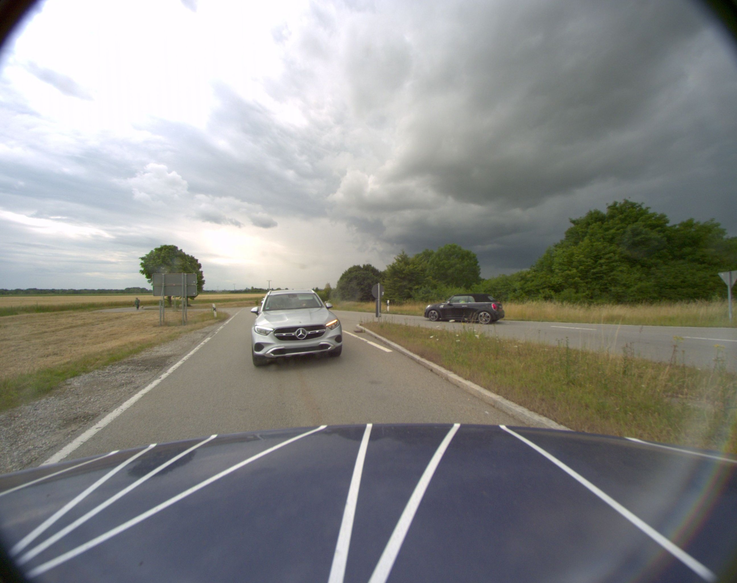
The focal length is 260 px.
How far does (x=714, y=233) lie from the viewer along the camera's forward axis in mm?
20372

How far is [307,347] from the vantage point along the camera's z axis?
5.10 m

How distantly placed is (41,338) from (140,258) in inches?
1008

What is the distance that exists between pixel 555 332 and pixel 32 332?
2355 cm

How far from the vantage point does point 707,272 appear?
2003 cm

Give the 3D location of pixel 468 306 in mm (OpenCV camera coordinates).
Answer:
(4591, 572, 12014)

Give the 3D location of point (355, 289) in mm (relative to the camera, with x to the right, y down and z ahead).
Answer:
(-2479, -809, 45519)

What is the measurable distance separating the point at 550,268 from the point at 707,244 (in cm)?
1074

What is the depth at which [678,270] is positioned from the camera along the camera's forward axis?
67.5 ft

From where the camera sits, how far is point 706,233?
846 inches

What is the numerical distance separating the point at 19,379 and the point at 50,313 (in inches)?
1146

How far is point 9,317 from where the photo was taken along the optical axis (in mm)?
20963

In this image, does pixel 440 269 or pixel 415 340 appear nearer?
pixel 415 340

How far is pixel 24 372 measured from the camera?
6.27m

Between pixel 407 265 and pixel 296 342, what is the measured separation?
87.7 ft

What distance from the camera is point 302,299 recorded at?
6.98m

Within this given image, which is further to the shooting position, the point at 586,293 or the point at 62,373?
the point at 586,293

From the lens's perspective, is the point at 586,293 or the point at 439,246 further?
the point at 439,246

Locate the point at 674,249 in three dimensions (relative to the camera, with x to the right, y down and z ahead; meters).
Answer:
(25.60, -3.78, 21.79)

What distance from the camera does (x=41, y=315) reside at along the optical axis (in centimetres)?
2270

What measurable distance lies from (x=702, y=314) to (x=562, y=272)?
35.5ft

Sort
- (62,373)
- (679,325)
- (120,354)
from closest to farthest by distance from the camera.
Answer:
(62,373) → (120,354) → (679,325)

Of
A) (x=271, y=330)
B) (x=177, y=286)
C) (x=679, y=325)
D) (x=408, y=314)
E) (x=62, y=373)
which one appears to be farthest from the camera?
(x=408, y=314)
